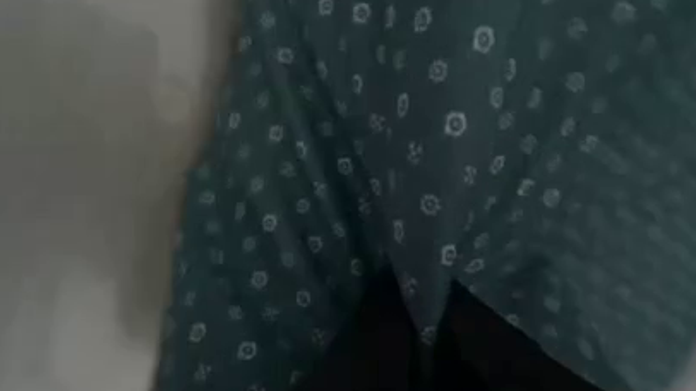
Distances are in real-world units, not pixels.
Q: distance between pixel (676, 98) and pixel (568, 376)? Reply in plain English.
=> The distance is about 14.5 centimetres.
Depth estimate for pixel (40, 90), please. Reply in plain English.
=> Depth: 12.7 centimetres.
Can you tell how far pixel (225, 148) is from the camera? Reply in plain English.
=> Roughly 13.1 centimetres from the viewpoint.
